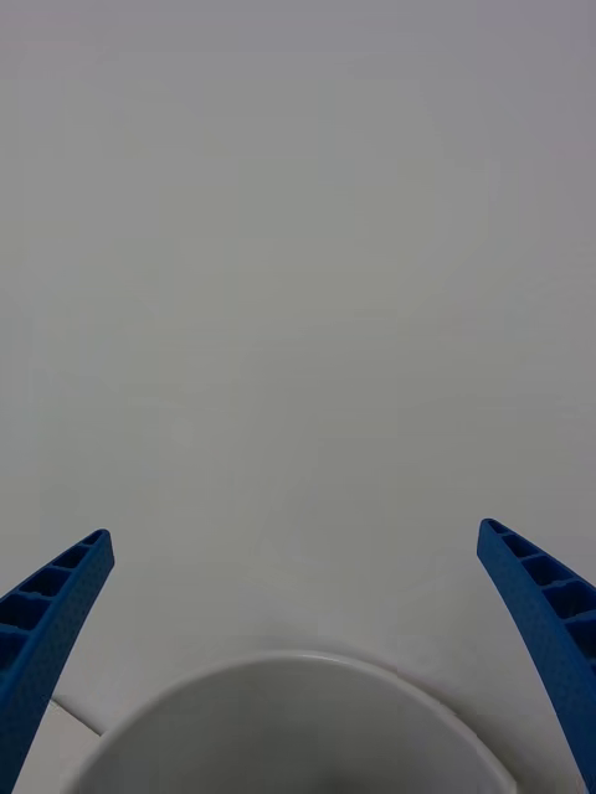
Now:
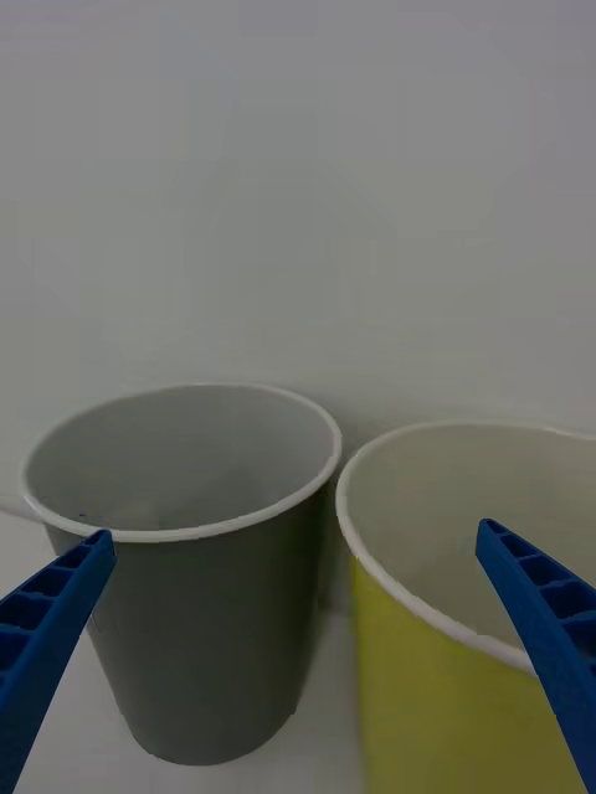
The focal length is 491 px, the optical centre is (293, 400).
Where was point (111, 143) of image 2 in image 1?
[210, 309]
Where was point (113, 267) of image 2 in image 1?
[197, 465]
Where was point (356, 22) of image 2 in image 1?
out of view
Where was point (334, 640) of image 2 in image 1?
out of view
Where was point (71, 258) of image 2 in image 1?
[142, 441]
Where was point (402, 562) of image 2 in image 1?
out of view
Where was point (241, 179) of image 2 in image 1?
[408, 392]
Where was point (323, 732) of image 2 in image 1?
out of view
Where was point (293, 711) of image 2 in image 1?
out of view
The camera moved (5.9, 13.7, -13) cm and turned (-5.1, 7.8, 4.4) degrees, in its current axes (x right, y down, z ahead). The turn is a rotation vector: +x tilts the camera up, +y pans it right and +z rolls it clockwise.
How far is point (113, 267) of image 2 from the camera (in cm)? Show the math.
Same point in image 1: (197, 465)
Lens distortion: small
With the camera's turn undone = (197, 465) rotated by (5.1, -7.8, -4.4) degrees = (130, 432)
Shift in y = 432 − 267 = 165 px
Pixels from centre = 432 − 400 = 32 px
Depth = (focal length × move down − pixels from centre × move ahead) ÷ shift = (491 × 13.7 − 32 × (-13)) ÷ 165 = (6726.7 − (-416)) ÷ 165 = 7142.7 ÷ 165 = 43.3 cm
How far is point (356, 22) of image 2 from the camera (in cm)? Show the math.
Same point in image 1: out of view, so can't triangulate
Depth by eye ≈ 29.8 cm
